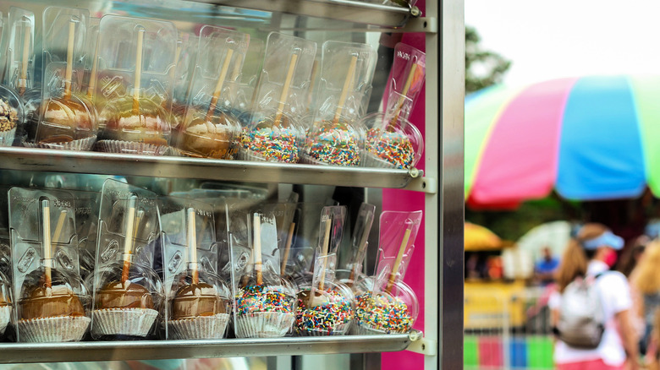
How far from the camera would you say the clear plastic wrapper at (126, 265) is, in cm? 121.8 cm
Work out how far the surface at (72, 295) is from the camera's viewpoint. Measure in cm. 117.7 cm
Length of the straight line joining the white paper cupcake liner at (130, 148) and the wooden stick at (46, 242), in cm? 15.7 cm
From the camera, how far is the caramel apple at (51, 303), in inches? 45.5 in
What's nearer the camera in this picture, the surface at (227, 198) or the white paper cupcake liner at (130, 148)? the white paper cupcake liner at (130, 148)
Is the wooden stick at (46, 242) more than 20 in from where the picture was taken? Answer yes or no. yes
